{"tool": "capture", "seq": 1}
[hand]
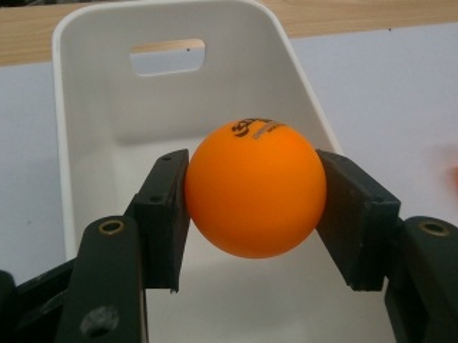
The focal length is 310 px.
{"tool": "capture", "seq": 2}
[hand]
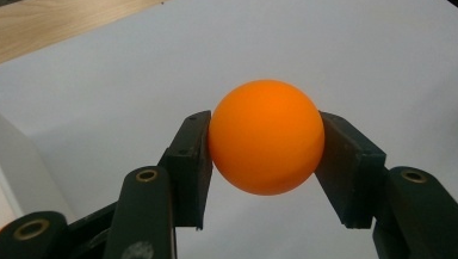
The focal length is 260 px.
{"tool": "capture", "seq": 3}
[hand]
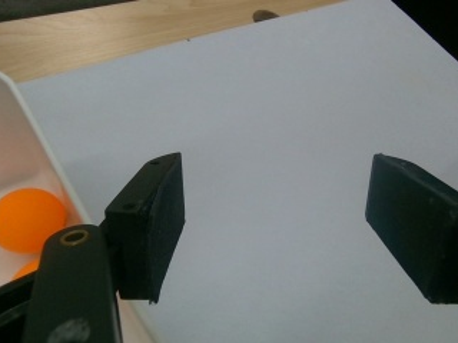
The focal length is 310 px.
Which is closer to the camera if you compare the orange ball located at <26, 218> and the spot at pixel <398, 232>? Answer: Should be the spot at pixel <398, 232>.
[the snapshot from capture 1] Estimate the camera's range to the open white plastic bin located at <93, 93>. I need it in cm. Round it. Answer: About 16cm from the camera.
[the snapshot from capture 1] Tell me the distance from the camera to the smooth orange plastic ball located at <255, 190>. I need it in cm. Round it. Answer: Maybe 8cm.
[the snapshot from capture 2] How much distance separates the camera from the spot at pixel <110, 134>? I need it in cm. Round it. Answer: It's roughly 24cm from the lens.
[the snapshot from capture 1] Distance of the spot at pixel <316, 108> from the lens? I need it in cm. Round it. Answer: Its depth is about 12cm.
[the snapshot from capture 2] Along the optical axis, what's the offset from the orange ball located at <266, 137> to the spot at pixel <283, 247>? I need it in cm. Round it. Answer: Close to 13cm.
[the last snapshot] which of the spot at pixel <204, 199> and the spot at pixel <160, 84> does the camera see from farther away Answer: The spot at pixel <160, 84>, it's more distant.
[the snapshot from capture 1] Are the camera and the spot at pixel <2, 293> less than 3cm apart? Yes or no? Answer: No.
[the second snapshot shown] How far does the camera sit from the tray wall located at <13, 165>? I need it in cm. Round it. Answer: I'd estimate 14cm.
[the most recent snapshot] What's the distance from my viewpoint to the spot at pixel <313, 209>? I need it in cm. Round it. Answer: The depth is 28cm.
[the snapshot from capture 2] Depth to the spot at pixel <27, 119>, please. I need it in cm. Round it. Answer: It's roughly 24cm from the lens.
